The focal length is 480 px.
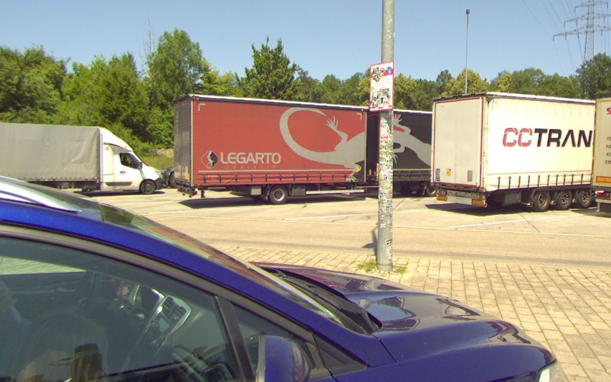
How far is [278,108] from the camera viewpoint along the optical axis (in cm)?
1896

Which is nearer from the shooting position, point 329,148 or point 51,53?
point 329,148

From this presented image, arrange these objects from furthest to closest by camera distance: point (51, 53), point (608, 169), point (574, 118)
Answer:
point (51, 53)
point (574, 118)
point (608, 169)

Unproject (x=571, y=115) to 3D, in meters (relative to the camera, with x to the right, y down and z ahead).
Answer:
(10.10, -2.76, 17.70)

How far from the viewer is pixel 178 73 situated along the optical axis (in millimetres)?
40522

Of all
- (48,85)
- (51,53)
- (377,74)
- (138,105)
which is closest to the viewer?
(377,74)

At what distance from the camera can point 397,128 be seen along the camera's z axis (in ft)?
71.6

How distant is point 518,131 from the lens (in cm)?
1642

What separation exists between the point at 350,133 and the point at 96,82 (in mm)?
31199

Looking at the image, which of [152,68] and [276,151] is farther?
[152,68]

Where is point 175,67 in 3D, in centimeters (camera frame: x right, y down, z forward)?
(-1088, -999, 4027)

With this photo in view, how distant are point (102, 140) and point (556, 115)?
1960 cm

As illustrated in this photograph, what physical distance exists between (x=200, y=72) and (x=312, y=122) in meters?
26.3

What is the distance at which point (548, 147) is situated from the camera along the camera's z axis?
17241mm

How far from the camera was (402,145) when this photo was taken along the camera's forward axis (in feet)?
72.2

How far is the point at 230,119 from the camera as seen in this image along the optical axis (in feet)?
59.2

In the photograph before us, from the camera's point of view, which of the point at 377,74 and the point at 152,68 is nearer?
the point at 377,74

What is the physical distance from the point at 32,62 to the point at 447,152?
42.7m

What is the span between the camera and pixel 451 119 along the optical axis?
1672cm

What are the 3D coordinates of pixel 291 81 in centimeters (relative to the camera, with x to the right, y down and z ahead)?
(-125, -981, 4407)

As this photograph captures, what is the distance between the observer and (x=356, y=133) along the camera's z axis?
20854 mm

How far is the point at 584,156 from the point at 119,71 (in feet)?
109

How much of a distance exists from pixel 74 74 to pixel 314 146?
110ft
